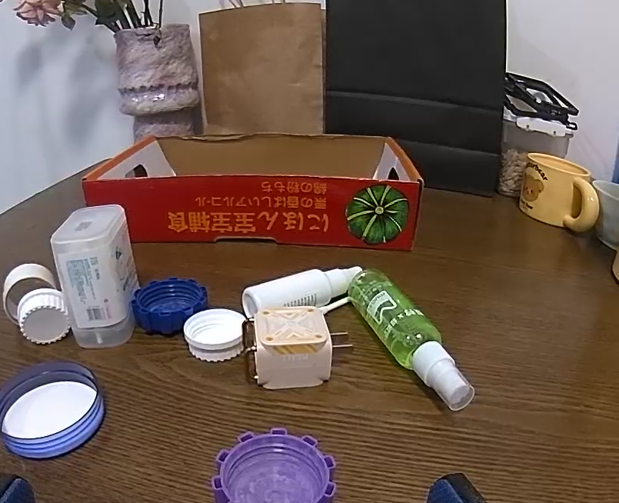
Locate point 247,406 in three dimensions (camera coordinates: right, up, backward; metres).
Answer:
(-0.033, -0.085, -0.247)

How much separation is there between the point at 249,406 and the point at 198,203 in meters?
0.233

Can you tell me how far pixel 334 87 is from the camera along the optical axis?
63.8 cm

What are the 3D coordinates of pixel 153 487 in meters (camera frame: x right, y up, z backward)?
(-0.071, -0.109, -0.191)

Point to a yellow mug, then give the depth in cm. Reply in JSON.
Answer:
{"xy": [557, 192], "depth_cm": 54.5}

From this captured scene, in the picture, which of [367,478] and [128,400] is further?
[128,400]

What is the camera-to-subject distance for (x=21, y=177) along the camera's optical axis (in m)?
0.916

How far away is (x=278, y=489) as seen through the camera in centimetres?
18.3

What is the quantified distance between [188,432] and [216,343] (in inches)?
2.47

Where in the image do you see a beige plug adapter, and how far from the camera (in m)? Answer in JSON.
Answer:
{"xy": [290, 350], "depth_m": 0.251}

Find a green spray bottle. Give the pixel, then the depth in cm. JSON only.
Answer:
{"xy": [405, 334], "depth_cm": 27.5}

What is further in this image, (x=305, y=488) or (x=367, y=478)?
(x=367, y=478)

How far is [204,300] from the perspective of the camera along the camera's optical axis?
12.43 inches

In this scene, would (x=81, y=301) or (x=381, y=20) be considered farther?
(x=381, y=20)

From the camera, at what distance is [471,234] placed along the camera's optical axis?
0.504 m

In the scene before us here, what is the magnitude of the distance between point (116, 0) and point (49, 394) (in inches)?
24.03

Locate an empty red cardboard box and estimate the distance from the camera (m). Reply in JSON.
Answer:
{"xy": [255, 215], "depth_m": 0.434}

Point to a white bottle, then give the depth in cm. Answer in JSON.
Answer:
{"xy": [301, 288], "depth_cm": 32.3}

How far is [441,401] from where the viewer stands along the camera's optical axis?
0.256 m

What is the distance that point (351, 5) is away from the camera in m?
0.592

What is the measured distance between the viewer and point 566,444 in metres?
0.226

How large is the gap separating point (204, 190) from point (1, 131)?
0.772 metres

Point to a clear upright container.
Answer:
(95, 277)
